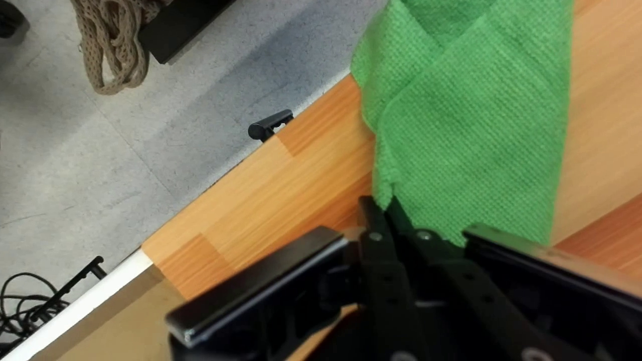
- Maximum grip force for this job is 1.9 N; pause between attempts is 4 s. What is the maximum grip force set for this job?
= 1.9 N
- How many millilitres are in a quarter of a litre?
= 250 millilitres
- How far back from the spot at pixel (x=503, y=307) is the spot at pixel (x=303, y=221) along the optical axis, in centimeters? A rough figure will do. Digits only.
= 13
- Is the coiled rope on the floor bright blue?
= No, it's tan or brown.
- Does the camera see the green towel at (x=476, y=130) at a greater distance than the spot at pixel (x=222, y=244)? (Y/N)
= N
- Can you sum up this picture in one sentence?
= A black gripper reaches toward a folded green cloth on a wooden surface, with a grey floor, some rope and black cables off to the side.
